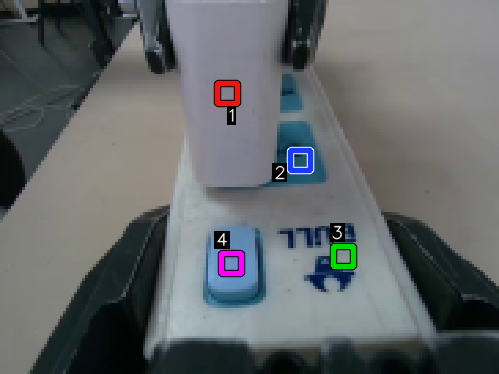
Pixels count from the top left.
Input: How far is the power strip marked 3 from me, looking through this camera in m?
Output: Approximately 0.069 m
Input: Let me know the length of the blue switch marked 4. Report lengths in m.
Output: Approximately 0.018 m
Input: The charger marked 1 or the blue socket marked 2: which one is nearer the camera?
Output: The charger
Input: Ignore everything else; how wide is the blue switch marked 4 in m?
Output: Approximately 0.011 m
